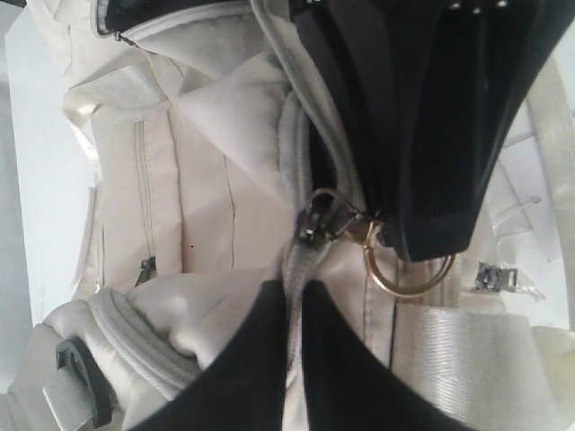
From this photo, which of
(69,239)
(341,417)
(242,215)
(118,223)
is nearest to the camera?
(341,417)

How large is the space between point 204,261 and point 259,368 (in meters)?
0.279

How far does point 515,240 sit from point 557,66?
0.098 m

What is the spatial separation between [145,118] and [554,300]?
35.6 cm

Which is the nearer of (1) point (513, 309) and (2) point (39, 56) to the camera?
(1) point (513, 309)

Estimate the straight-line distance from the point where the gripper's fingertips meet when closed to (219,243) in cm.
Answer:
22.9

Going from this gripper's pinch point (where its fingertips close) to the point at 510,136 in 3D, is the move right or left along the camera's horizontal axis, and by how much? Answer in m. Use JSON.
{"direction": "right", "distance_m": 0.129}

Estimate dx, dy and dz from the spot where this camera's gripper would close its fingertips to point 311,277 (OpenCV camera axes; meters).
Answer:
(0.005, -0.010, -0.002)

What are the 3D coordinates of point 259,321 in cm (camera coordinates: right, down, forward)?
(-0.5, 2.6, 9.3)

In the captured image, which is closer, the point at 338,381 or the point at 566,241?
the point at 338,381

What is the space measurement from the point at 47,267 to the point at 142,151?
0.930 ft

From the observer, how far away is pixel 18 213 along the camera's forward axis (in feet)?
2.197

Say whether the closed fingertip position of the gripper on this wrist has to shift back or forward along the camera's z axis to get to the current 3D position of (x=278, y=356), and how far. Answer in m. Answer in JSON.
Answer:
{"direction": "back", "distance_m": 0.036}

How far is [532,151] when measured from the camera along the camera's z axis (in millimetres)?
250

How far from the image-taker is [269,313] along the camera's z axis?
0.096m

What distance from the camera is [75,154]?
56.1 cm

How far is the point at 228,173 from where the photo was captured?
353mm

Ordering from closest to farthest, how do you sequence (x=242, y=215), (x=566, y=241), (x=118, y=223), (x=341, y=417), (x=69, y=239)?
(x=341, y=417)
(x=566, y=241)
(x=242, y=215)
(x=118, y=223)
(x=69, y=239)

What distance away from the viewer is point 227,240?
339mm

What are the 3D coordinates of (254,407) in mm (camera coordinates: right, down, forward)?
(-4, 31, 65)

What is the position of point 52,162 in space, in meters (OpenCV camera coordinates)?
(-0.314, -0.044, 0.603)

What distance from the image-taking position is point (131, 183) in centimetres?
41.5

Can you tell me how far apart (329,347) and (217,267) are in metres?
0.264

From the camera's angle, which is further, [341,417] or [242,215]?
[242,215]

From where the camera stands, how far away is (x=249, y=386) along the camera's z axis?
7.0cm

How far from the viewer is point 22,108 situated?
689 mm

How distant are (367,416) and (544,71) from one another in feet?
0.822
